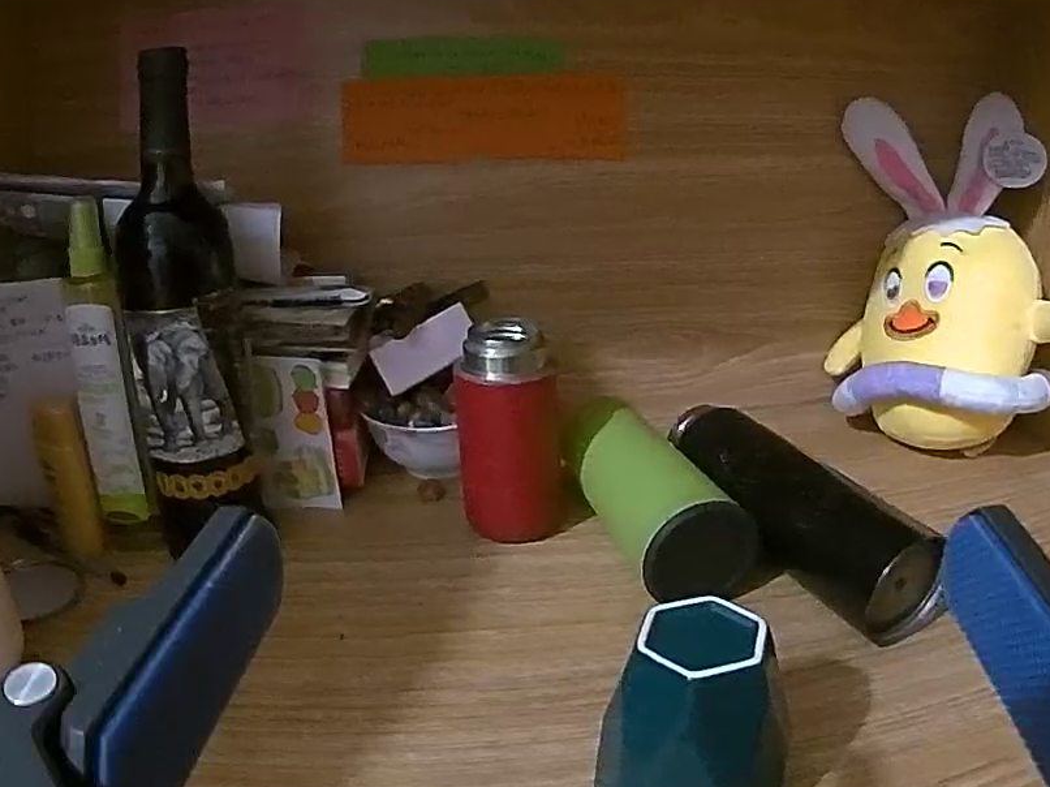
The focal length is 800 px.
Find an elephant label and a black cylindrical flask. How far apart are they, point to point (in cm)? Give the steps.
Elephant label: pixel (190, 388), depth ≈ 38.5 cm
Black cylindrical flask: pixel (810, 525), depth ≈ 39.5 cm
Offset in the image plane ≈ 33.7 cm
Depth offset = 39.5 - 38.5 = 1.0 cm
Distance = sqrt(offset in the image plane^2 + depth offset^2) = sqrt(33.7^2 + 1.0^2) = 33.7 cm
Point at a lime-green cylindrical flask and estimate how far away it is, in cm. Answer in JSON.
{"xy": [661, 494], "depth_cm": 41.2}
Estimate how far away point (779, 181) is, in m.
0.634
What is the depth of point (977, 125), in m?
0.608
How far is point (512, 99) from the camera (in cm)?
57.8
